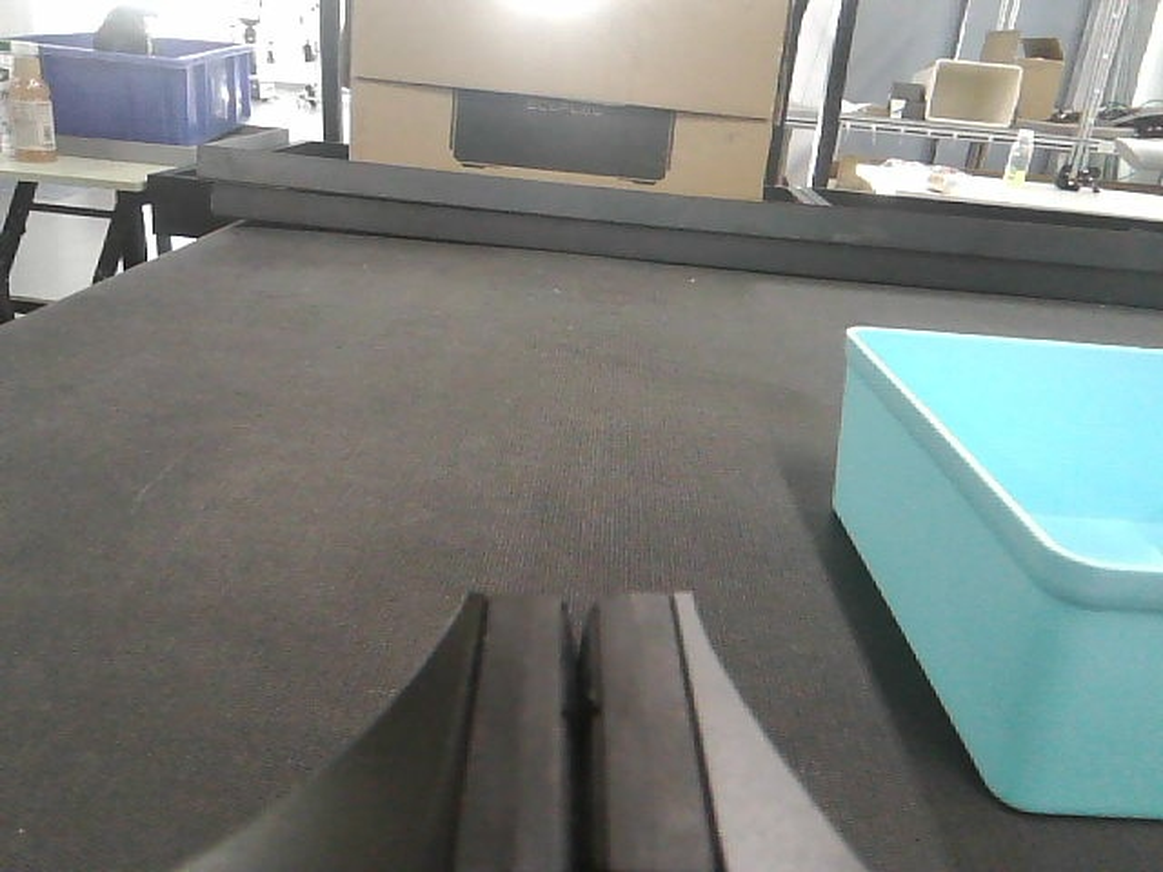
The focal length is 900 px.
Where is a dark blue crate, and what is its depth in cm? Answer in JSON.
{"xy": [137, 86], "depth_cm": 151.9}
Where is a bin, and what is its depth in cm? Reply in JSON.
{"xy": [991, 547], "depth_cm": 30.5}
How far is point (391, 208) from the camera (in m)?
1.00
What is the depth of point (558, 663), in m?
0.09
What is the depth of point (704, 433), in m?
0.57
